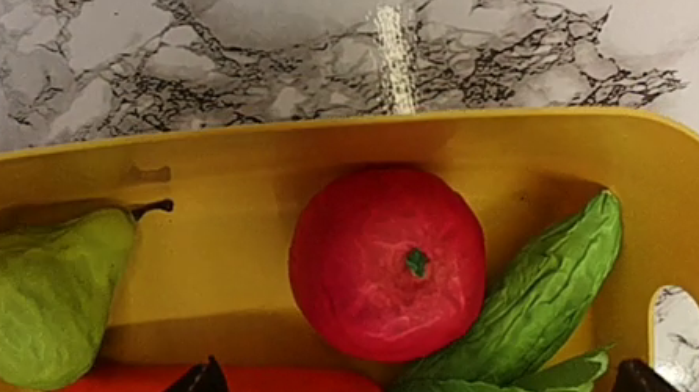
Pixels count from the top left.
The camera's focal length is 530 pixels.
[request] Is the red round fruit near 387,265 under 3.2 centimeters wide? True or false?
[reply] false
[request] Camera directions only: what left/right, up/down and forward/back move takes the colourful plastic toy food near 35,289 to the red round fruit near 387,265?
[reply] right by 13.1 centimeters; up by 1.6 centimeters; forward by 0.8 centimeters
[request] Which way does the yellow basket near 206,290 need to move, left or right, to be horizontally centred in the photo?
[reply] right
